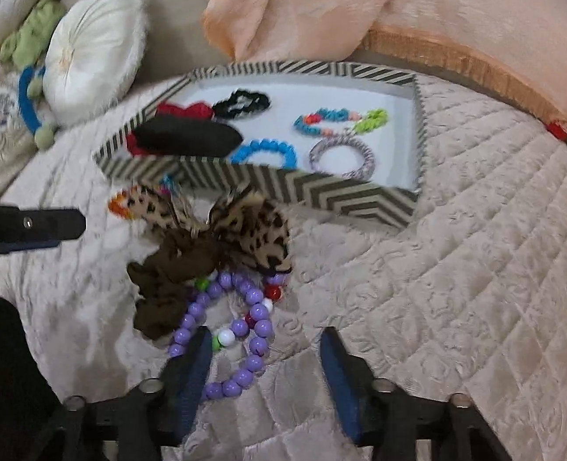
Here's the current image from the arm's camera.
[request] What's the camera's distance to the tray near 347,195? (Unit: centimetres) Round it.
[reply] 17 cm
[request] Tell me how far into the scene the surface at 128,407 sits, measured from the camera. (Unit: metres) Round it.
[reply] 0.06 m
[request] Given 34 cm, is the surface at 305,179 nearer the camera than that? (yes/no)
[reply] yes
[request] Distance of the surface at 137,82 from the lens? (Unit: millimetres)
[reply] 581 mm
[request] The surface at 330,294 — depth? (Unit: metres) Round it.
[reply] 0.15 m
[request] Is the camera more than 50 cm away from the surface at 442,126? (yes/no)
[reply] no
